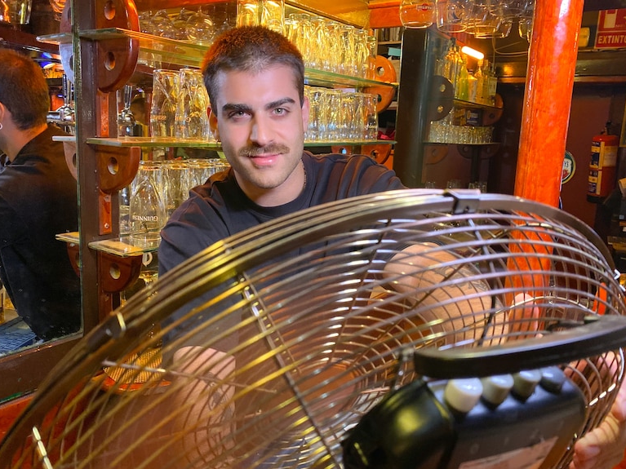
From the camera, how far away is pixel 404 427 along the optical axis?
0.28 metres

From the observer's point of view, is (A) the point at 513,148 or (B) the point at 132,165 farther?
(A) the point at 513,148

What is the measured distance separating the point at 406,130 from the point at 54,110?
1.75 meters

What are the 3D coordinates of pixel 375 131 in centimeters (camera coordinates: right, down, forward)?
(31, -50, 255)

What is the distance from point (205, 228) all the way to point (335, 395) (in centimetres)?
77

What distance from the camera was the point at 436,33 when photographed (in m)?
2.62

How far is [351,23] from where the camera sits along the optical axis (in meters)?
2.56

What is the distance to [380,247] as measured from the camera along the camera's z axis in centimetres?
40

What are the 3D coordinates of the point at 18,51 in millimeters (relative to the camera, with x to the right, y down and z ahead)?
(-802, -498, 1404)

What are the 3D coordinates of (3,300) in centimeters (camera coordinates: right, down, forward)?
(-86, 18, 143)

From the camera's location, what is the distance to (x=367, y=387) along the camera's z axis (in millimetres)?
394

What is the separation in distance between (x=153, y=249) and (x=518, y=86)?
9.20ft

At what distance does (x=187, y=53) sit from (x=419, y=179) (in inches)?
58.6

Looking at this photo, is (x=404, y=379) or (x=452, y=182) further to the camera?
(x=452, y=182)

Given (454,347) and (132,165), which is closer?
(454,347)

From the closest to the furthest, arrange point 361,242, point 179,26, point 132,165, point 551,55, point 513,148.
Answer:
point 361,242 < point 551,55 < point 132,165 < point 179,26 < point 513,148

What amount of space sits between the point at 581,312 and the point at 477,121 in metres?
3.15

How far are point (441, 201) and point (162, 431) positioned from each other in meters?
0.43

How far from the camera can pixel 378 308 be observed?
520 millimetres

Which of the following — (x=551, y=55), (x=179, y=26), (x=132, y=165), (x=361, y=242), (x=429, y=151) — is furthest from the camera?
(x=429, y=151)

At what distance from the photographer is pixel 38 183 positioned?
5.07ft

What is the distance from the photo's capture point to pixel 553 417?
12.3 inches

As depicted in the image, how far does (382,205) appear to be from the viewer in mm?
308
